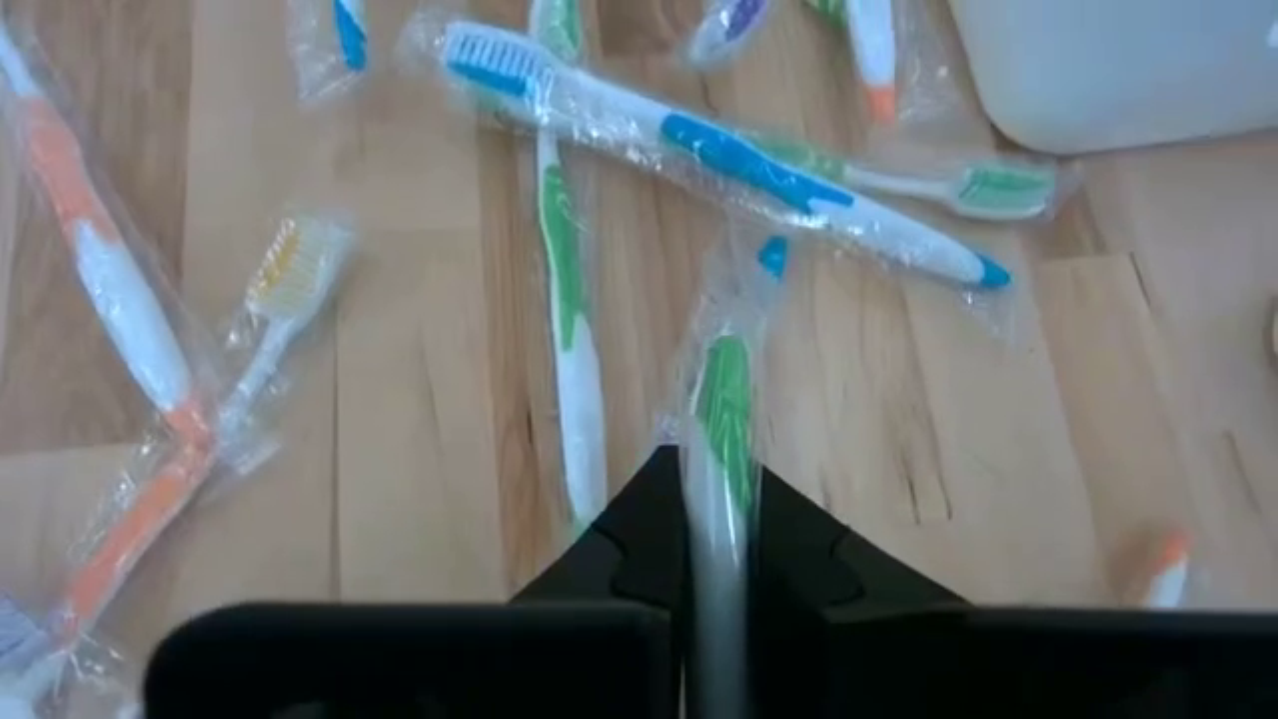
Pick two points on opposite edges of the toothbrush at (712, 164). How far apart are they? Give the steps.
Actual size ~ 17.9 cm
Edges: (442, 43), (989, 288)
Size in pixels = sqrt((989 - 442)**2 + (288 - 43)**2) = 599 px
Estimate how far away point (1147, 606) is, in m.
0.191
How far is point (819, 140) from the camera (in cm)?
21.4
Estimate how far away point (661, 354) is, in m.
0.193
